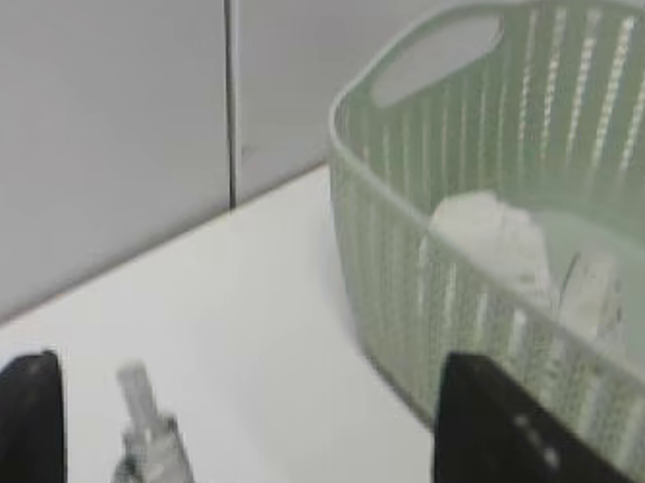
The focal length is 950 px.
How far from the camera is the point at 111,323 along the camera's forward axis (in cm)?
34.2

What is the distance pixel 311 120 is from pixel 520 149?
3.36 inches

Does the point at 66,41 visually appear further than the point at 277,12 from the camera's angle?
No

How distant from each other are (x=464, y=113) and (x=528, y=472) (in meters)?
0.279

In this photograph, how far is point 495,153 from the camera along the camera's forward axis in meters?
0.383

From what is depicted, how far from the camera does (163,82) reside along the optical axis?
33.5 cm

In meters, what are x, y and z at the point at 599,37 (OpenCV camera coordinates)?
(0.101, -0.075, 0.359)

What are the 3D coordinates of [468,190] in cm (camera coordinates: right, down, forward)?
(5.7, -2.0, 38.1)

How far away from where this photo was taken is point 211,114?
36.1 cm

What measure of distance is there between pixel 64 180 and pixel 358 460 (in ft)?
0.451

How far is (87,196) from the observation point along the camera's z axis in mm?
341

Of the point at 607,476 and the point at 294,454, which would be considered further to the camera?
the point at 294,454

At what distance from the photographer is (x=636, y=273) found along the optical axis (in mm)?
377

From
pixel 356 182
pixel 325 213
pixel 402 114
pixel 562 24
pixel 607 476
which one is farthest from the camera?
pixel 325 213

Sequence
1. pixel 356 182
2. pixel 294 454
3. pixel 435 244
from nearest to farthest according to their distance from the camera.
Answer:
1. pixel 435 244
2. pixel 356 182
3. pixel 294 454

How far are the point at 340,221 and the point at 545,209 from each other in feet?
0.425

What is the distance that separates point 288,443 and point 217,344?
4.8 centimetres

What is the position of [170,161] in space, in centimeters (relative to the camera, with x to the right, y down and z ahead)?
(-5.8, -3.1, 36.0)

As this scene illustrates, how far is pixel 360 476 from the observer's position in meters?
0.304

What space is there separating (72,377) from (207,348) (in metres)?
0.048

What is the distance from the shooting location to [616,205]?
38.9cm

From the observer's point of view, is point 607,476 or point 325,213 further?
point 325,213

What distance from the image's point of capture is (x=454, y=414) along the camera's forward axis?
0.366 feet
